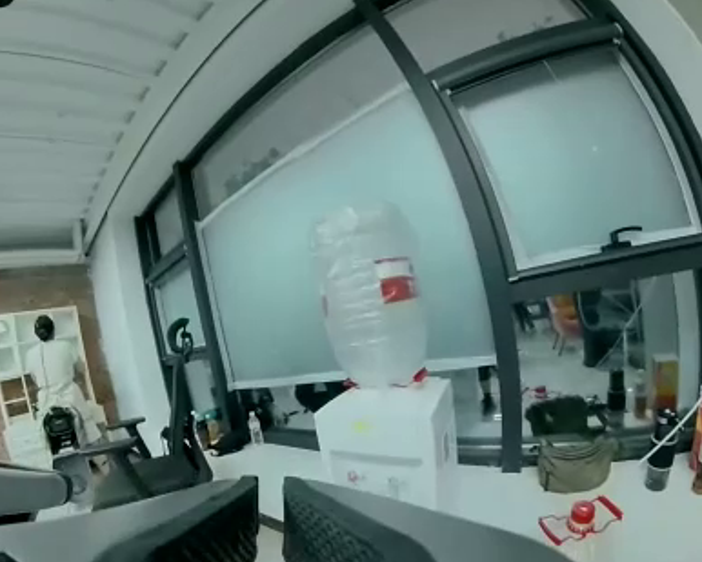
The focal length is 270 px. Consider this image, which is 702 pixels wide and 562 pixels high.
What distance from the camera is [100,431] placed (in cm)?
150.2

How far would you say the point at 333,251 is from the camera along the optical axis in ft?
2.17

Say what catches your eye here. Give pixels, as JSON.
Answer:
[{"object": "window frames", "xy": [459, 184]}, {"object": "glass", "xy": [568, 150]}]

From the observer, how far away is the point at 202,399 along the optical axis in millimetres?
1940

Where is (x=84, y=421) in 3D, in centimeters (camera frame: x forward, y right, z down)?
(133.0, -210.9, 106.4)

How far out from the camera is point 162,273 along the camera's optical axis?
2.02 meters

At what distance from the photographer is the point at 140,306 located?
2.04 m

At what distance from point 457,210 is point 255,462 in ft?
5.13

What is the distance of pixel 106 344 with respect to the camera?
2174 millimetres

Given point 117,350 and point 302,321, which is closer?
point 302,321

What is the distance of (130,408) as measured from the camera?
1957 millimetres

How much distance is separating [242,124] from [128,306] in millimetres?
1822

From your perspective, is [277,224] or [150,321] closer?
[277,224]

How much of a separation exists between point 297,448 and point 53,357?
2.10 meters

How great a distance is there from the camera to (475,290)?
107.9 cm

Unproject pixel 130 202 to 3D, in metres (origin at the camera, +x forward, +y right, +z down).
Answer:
(2.012, -1.934, -0.835)

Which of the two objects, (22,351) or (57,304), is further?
(57,304)

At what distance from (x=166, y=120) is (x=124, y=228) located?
129.9 cm
